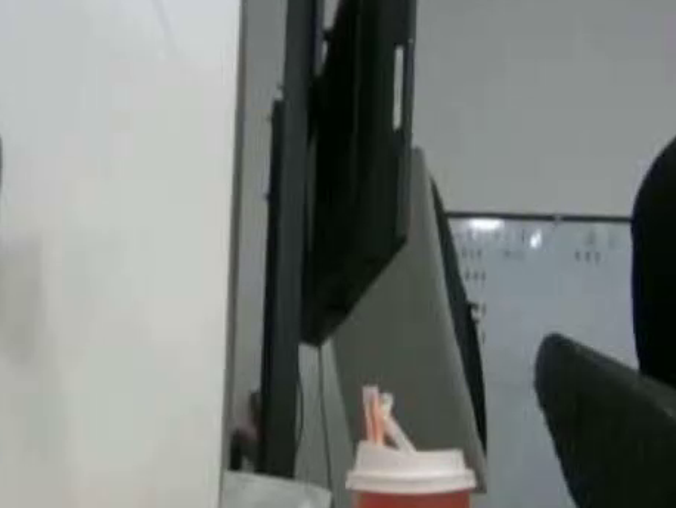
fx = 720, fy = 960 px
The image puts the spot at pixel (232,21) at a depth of 101.5 cm.
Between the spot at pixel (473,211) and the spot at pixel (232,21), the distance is 231.8 cm.
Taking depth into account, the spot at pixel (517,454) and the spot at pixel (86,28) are 259.4 cm apart.
